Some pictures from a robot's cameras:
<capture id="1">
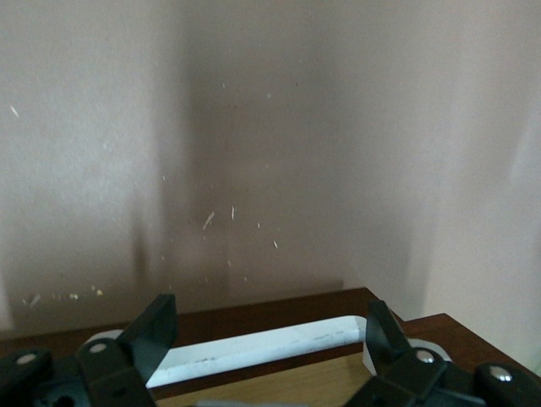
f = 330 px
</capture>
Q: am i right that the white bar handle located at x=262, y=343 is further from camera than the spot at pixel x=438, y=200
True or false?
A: false
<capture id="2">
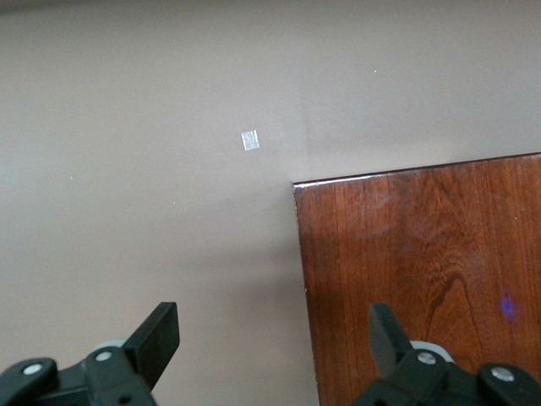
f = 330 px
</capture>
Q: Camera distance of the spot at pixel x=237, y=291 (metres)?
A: 0.562m
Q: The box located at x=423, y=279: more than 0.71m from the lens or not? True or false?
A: false
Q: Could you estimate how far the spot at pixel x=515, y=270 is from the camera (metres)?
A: 0.333m
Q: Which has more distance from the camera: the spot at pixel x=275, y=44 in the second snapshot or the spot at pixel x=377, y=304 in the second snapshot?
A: the spot at pixel x=275, y=44 in the second snapshot
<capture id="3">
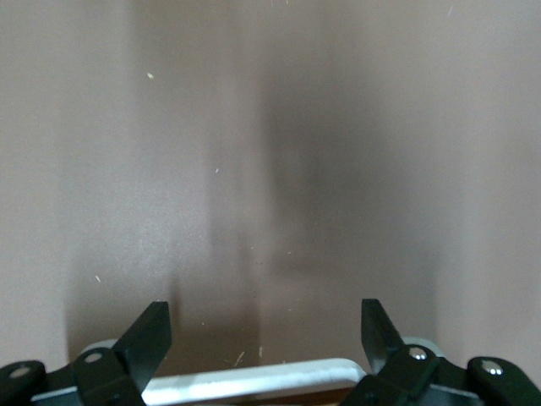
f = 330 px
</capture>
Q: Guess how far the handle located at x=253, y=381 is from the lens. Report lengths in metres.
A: 0.219m
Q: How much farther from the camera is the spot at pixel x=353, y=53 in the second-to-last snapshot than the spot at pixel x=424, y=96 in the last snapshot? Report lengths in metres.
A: 0.187m
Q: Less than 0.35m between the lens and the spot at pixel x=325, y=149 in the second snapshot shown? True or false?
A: false
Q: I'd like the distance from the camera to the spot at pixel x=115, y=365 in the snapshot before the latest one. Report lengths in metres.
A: 0.104m
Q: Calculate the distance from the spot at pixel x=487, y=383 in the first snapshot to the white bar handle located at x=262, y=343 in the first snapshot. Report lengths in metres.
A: 0.147m
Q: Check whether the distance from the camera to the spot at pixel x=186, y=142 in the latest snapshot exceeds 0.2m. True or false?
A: true
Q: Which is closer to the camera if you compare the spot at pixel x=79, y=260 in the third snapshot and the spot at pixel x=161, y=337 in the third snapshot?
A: the spot at pixel x=161, y=337 in the third snapshot
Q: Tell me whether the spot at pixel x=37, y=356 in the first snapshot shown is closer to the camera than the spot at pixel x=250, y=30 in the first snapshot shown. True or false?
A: true
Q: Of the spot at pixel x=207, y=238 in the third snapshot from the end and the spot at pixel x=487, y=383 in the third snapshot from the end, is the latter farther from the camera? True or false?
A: false
